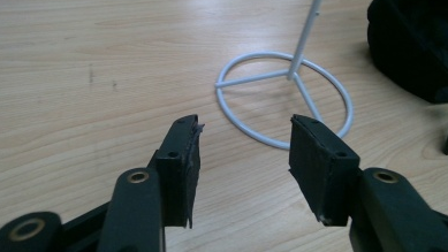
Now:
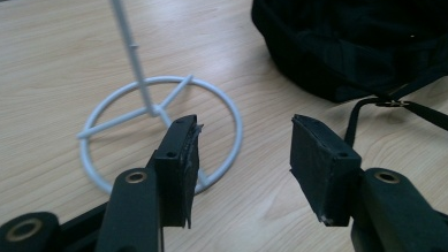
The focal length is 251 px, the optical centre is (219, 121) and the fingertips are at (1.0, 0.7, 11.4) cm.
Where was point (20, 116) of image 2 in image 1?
[159, 61]
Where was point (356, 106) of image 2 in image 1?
out of view
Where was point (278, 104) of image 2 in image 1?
[379, 94]
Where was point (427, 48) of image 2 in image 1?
out of view
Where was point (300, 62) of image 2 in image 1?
[411, 59]
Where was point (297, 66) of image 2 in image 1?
[406, 63]
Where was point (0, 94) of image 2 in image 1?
[139, 42]
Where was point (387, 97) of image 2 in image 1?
out of view
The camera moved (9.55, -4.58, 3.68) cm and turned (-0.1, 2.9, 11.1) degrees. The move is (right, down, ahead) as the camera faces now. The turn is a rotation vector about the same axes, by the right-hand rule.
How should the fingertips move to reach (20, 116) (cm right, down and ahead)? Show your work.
In image 1: (159, 61)
Lens distortion: small
With the camera's turn undone = (159, 61) rotated by (0.1, -2.9, -11.1) degrees = (135, 74)
Parallax in x = 135 - 20 = 115 px
Pixels from centre = 135 - 219 = -84 px
Depth = (focal length * move right - pixels from centre * move ahead) / parallax = (251 * 9.55 - (-84) * 3.68) / 115 = (2397.05 - (-309.12)) / 115 = 2706.17 / 115 = 23.5 cm
Right of the camera ≈ -18.8 cm
Down from the camera ≈ -0.4 cm
Offset = (right, down, depth) - fingertips = (-18.8, -0.4, 23.5) - (1.0, 0.7, 11.4) = (-19.8, -1.1, 12.1) cm
Between the fingers? no
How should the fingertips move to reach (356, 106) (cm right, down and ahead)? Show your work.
In image 1: out of view, so can't triangulate
Depth ≈ 22.8 cm
Right of the camera ≈ 12.6 cm
Down from the camera ≈ -1.3 cm
Offset = (right, down, depth) - fingertips = (12.6, -1.3, 22.8) - (1.0, 0.7, 11.4) = (11.6, -2.0, 11.4) cm
Between the fingers? no
